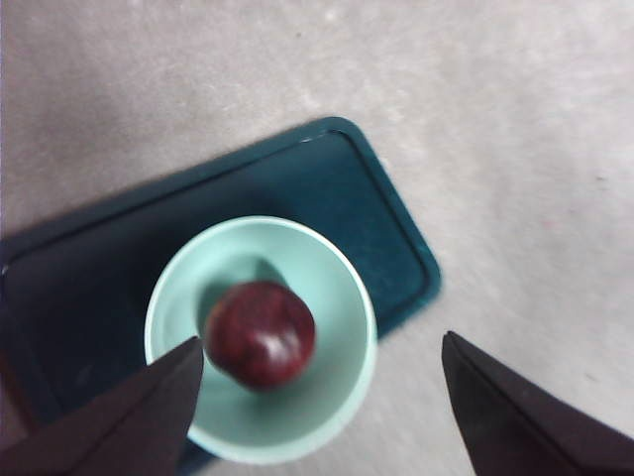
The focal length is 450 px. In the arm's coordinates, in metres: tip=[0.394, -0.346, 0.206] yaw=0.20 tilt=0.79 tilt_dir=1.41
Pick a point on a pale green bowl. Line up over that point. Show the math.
Pale green bowl: pixel (347, 289)
Spot straight below the gripper: (242, 380)
Gap right in the image ≈ 0.057 m
Gap up in the image ≈ 0.052 m
Image right, in the arm's axes = (cos(yaw), sin(yaw)) = (cos(0.20), sin(0.20)) = (0.980, 0.199)
Image up, in the arm's axes = (-sin(yaw), cos(yaw)) = (-0.199, 0.980)
Move = gap right * image right + gap up * image up = 0.057 * (0.980, 0.199) + 0.052 * (-0.199, 0.980) = (0.046, 0.062) m
Goal = tip + move = (0.394, -0.346) + (0.046, 0.062) = (0.440, -0.284) m
Distance to move = sqrt(0.046^2 + 0.062^2) = 0.077 m
Already lined up (within 0.02 m)? 0.077 >= 0.02, so no
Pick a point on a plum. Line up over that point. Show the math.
Plum: pixel (262, 333)
Spot straight below the gripper: (242, 380)
Gap right in the image ≈ 0.008 m
Gap up in the image ≈ 0.024 m
Image right, in the arm's axes = (cos(yaw), sin(yaw)) = (cos(0.20), sin(0.20)) = (0.980, 0.199)
Image up, in the arm's axes = (-sin(yaw), cos(yaw)) = (-0.199, 0.980)
Move = gap right * image right + gap up * image up = 0.008 * (0.980, 0.199) + 0.024 * (-0.199, 0.980) = (0.003, 0.025) m
Goal = tip + move = (0.394, -0.346) + (0.003, 0.025) = (0.397, -0.321) m
Distance to move = sqrt(0.003^2 + 0.025^2) = 0.025 m
Already lined up (within 0.02 m)? 0.025 >= 0.02, so no
